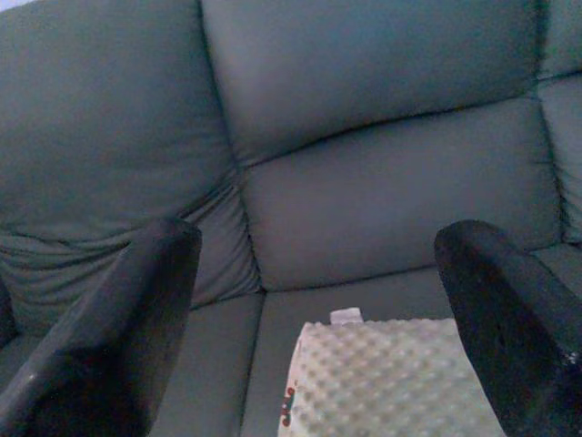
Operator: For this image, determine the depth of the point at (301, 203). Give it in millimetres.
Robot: 635 millimetres or so.
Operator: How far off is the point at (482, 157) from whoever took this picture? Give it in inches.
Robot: Close to 23.2 inches.
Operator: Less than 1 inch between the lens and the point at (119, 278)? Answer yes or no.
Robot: No
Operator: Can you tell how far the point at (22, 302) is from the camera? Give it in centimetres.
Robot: It's 67.0 centimetres away.
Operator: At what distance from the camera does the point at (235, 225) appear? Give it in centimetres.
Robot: Estimated at 66.2 centimetres.
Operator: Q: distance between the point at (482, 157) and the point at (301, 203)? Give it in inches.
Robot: I get 11.9 inches.
